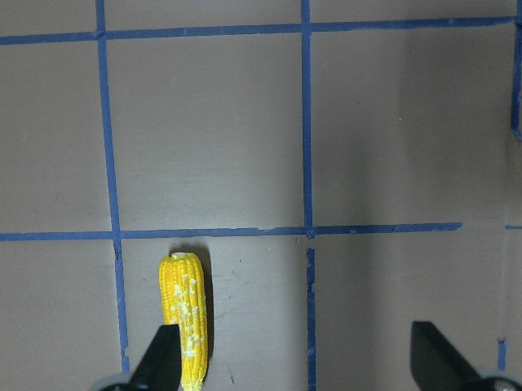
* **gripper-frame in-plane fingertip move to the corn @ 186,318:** Left: 3.9 in, down: 4.2 in
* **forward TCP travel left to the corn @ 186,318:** 10.0 in
